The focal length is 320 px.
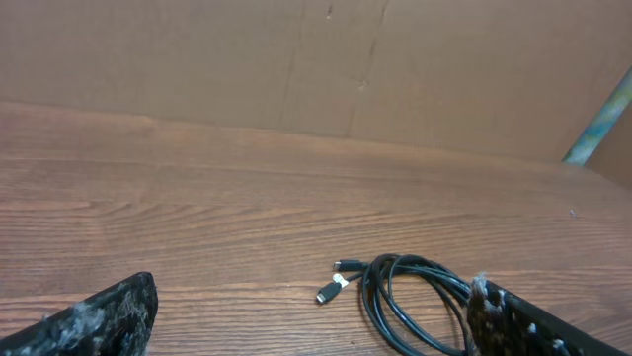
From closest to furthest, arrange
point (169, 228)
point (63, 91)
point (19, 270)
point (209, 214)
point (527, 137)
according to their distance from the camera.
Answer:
point (19, 270), point (169, 228), point (209, 214), point (63, 91), point (527, 137)

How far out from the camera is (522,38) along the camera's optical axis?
67.0cm

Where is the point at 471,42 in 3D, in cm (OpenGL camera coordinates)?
(31.4, 27.7, -64.6)

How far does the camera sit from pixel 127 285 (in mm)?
82

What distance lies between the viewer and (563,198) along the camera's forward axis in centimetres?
66.8

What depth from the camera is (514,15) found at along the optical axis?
638mm

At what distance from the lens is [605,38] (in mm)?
718

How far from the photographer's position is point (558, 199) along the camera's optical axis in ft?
2.15

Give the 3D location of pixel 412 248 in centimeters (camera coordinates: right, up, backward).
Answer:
(12.0, -8.8, -40.4)

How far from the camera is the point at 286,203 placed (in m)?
0.43

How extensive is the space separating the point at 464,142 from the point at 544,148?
270mm

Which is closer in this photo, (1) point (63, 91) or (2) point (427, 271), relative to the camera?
(2) point (427, 271)

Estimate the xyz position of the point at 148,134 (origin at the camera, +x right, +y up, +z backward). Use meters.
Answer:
(-0.263, 0.068, -0.500)

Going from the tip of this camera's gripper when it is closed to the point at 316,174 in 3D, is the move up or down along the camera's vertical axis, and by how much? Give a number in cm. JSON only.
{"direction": "up", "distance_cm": 4.0}

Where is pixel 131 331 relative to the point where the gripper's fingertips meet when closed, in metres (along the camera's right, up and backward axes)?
(-0.047, -0.006, 0.012)

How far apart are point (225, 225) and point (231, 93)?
30.2 centimetres

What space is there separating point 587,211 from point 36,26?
1005 mm

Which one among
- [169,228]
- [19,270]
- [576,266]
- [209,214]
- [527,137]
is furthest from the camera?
[527,137]

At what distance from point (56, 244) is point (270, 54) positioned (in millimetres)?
418

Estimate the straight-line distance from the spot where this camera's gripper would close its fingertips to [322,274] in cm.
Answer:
24.6

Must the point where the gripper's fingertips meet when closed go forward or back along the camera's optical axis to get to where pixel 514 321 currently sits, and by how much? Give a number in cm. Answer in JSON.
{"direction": "back", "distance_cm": 2.1}

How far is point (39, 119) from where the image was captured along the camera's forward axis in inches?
18.35

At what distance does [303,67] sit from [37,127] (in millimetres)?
417

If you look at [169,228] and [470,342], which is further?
[169,228]

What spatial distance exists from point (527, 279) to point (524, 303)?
16.09 inches

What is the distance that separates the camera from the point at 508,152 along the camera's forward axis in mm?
834
